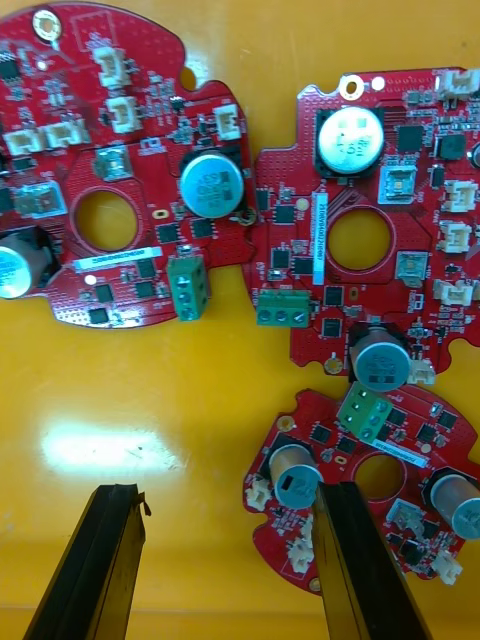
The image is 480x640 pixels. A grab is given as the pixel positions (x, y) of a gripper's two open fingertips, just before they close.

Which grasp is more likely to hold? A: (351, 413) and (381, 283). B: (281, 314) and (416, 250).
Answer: A

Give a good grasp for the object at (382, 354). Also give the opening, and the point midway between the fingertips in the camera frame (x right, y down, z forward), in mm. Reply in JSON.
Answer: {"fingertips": [[309, 375], [445, 328]], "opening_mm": 44, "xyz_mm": [46, 14, 125]}

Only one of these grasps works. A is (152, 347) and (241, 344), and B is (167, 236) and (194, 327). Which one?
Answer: B

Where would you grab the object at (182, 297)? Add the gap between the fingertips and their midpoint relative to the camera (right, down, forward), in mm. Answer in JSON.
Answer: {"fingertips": [[188, 236], [195, 324]], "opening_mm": 30, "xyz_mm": [-12, -9, 124]}

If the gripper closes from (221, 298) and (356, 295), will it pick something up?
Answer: No

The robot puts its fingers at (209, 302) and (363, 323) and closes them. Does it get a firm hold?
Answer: No

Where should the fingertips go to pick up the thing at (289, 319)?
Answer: [[286, 257], [286, 346]]

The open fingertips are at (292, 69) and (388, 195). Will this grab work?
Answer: Yes

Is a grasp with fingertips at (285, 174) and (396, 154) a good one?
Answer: Yes

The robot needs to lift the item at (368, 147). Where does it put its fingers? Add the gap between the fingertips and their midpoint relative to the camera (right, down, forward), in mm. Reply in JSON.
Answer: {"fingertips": [[318, 207], [361, 58]], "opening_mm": 38, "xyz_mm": [29, -46, 105]}

